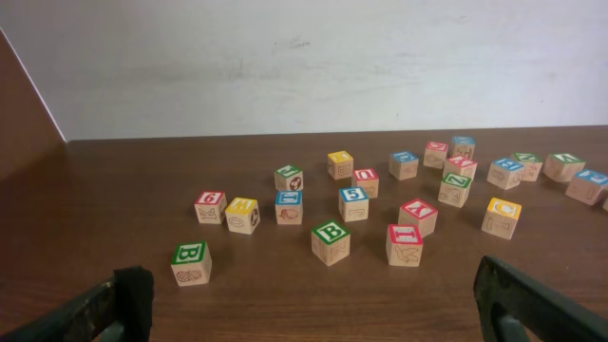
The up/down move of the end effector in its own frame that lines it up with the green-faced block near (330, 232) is 12.6 centimetres down.
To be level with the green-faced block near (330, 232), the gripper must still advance 19.1 centimetres.
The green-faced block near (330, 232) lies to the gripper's right.
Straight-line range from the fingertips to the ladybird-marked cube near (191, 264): 23.3 centimetres.
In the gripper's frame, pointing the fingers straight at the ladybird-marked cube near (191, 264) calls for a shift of 10.8 centimetres to the left and 13.7 centimetres down.
